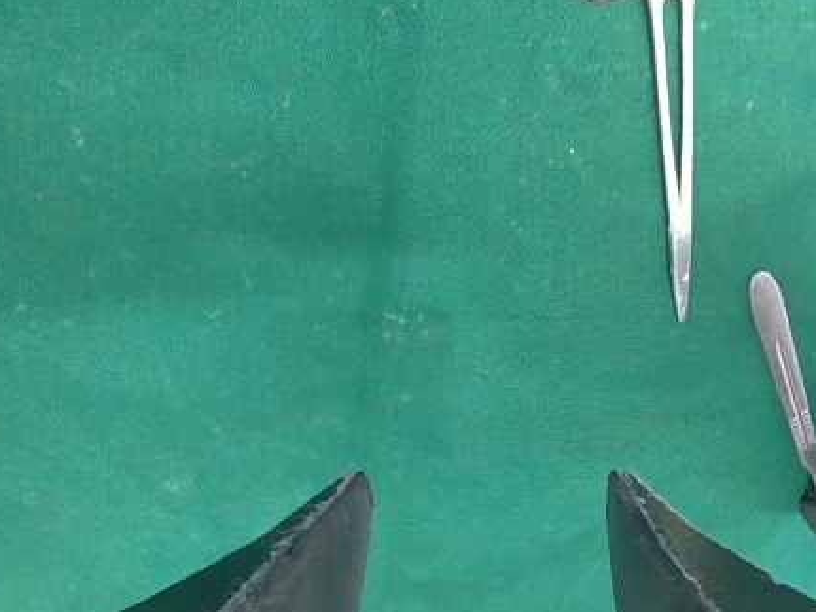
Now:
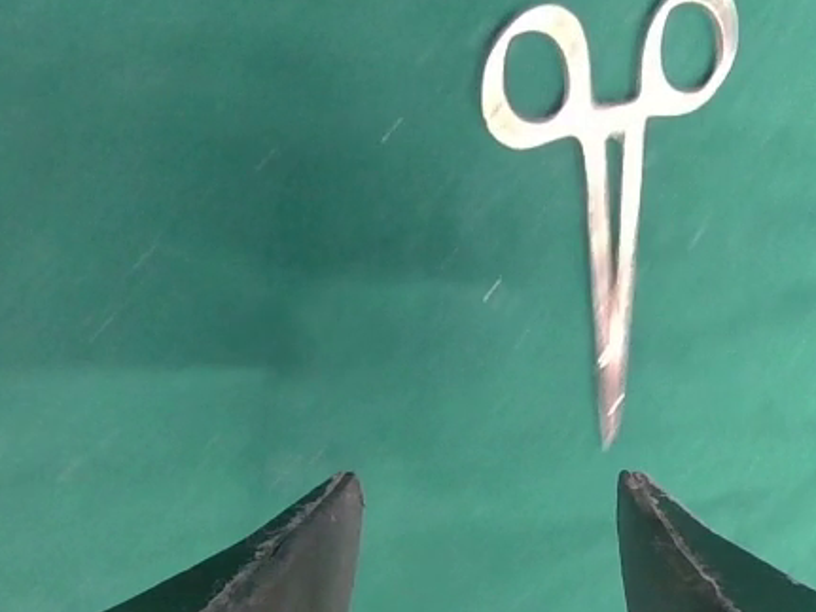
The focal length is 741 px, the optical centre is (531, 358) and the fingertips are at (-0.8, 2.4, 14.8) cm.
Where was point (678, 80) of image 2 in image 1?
out of view
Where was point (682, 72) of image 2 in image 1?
out of view
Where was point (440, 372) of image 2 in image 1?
[530, 233]
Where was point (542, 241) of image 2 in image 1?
[616, 101]
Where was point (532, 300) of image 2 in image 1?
[610, 161]
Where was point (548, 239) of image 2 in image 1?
[621, 99]
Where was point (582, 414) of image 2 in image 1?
[655, 290]
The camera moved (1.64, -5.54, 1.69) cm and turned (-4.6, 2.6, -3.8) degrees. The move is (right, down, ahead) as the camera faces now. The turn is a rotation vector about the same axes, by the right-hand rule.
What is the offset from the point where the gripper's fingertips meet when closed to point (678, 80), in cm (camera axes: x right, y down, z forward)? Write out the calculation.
Same point in image 1: out of view, so can't triangulate
Depth by eye: about 16.4 cm
Right of the camera = (x - centre x) * depth / focal length = (678 - 531) * 16.4 / 741 = 3.3 cm
Down from the camera = (y - centre y) * depth / focal length = (80 - 358) * 16.4 / 741 = -6.2 cm
Offset = (right, down, depth) - fingertips = (3.3, -6.2, 16.4) - (-0.8, 2.4, 14.8) = (4.1, -8.6, 1.6) cm
Between the fingers? no
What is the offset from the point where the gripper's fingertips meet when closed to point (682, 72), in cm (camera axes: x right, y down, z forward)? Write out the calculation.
Same point in image 1: out of view, so can't triangulate
Depth by eye: about 16.3 cm
Right of the camera = (x - centre x) * depth / focal length = (682 - 531) * 16.3 / 741 = 3.3 cm
Down from the camera = (y - centre y) * depth / focal length = (72 - 358) * 16.3 / 741 = -6.3 cm
Offset = (right, down, depth) - fingertips = (3.3, -6.3, 16.3) - (-0.8, 2.4, 14.8) = (4.1, -8.7, 1.5) cm
Between the fingers? no
